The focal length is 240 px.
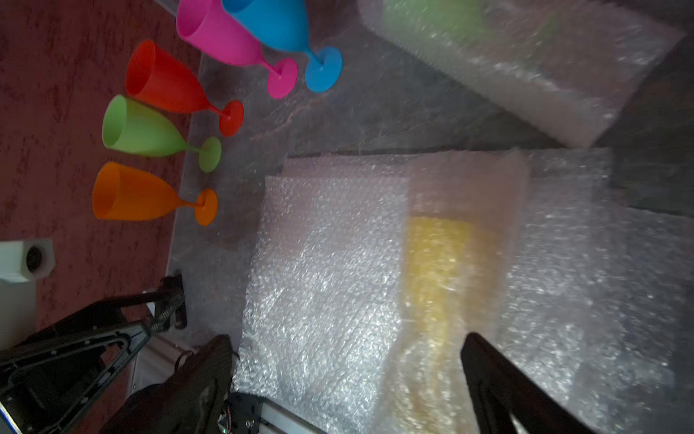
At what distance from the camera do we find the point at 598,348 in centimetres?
20.9

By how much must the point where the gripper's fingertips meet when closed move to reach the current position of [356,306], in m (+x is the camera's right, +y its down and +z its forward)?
(0.017, 0.063, 0.221)

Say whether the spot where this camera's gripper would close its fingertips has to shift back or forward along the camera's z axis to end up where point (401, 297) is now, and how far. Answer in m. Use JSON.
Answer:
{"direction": "forward", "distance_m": 0.195}

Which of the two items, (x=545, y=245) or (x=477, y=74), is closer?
(x=545, y=245)

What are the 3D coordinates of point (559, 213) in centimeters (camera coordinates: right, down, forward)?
(20.2, 0.1, 22.6)

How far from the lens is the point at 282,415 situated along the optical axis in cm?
36.7

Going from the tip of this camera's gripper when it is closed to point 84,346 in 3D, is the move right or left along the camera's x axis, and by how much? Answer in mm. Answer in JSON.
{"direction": "left", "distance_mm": 181}

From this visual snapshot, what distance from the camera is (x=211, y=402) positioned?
84 mm

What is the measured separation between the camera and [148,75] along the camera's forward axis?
382mm

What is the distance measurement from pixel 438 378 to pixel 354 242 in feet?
0.56

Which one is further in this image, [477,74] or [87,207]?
[87,207]

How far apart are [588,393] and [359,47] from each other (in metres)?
0.47

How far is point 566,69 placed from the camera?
7.91 inches

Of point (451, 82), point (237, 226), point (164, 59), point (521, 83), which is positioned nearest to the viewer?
point (521, 83)

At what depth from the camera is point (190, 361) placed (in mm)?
78

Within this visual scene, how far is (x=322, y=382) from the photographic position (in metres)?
0.33

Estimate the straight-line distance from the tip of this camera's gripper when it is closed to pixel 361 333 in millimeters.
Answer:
235

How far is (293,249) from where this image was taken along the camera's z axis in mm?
373

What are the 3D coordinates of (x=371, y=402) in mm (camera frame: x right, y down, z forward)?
(35, 217, 299)

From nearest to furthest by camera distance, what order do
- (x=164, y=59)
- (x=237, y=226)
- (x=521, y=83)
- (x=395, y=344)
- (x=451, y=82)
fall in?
(x=521, y=83)
(x=395, y=344)
(x=451, y=82)
(x=164, y=59)
(x=237, y=226)

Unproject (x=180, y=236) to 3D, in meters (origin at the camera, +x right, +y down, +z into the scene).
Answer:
(-0.369, 0.050, 0.552)

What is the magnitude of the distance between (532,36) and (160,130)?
52.3cm

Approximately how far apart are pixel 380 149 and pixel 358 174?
0.05 m

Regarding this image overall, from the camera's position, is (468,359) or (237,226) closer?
(468,359)

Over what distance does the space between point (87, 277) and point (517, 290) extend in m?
0.75

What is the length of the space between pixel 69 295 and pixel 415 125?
0.71 m

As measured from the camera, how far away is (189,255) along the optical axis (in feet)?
1.73
